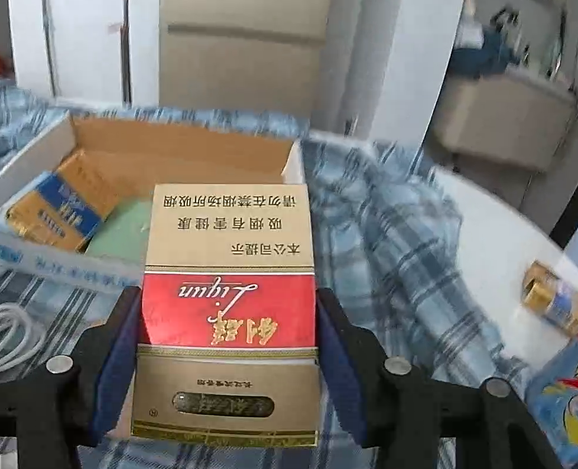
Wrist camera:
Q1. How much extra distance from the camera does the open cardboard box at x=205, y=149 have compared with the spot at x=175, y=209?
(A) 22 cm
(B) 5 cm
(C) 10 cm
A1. A

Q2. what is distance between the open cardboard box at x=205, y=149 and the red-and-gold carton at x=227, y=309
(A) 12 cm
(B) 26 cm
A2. B

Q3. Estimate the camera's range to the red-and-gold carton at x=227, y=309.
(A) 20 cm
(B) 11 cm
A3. B

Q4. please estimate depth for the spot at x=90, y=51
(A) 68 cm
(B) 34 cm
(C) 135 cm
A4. C

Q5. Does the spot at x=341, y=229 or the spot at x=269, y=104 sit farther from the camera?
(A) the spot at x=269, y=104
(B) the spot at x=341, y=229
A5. A

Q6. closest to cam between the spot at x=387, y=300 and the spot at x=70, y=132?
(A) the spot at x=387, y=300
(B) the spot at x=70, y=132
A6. A

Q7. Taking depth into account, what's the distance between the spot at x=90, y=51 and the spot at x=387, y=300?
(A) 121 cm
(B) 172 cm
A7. B

